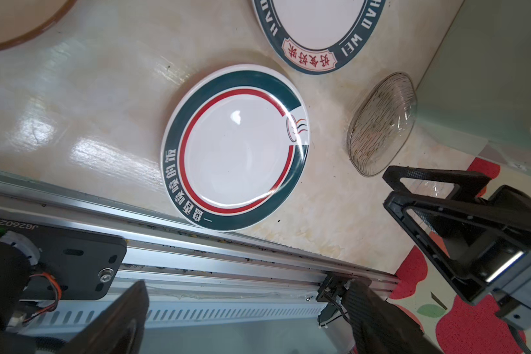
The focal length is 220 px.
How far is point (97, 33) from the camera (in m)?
0.165
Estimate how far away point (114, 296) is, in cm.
25.3
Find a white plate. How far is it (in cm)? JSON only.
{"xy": [236, 136], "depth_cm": 25.0}
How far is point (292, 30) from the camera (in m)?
0.228
